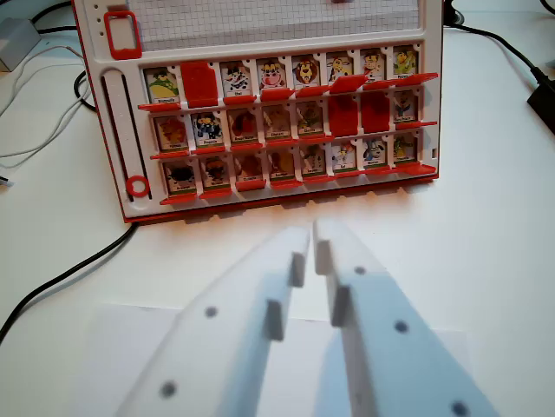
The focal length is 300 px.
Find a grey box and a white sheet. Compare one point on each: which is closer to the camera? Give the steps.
Grey box: pixel (13, 39), depth ≈ 39.2 cm
White sheet: pixel (113, 347), depth ≈ 22.7 cm
Compare the depths: 22.7 < 39.2
Answer: white sheet
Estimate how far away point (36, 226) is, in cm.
28.1
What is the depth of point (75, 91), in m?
0.375
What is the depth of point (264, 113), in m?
0.273
